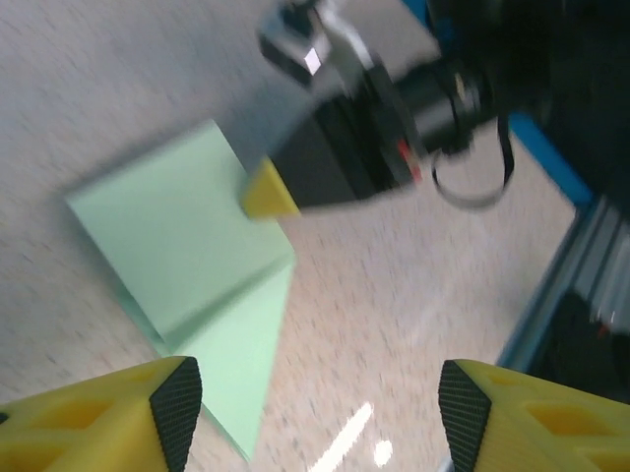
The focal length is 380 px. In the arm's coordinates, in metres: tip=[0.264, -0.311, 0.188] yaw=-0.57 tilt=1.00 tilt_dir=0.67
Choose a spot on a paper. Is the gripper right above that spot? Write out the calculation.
Paper: pixel (181, 240)
Spot straight below the gripper: (193, 402)
Error right in the image ~ -0.026 m
Error up in the image ~ 0.088 m
Image right, in the arm's axes = (cos(yaw), sin(yaw)) = (cos(-0.57), sin(-0.57)) = (0.842, -0.540)
Image up, in the arm's axes = (-sin(yaw), cos(yaw)) = (0.540, 0.842)
Move = error right * image right + error up * image up = -0.026 * (0.842, -0.540) + 0.088 * (0.540, 0.842) = (0.026, 0.088) m
Goal = tip + move = (0.264, -0.311) + (0.026, 0.088) = (0.290, -0.223) m
Length of the move = sqrt(0.026**2 + 0.088**2) = 0.092 m
Lined up (within 0.02 m)? 0.092 >= 0.02, so no
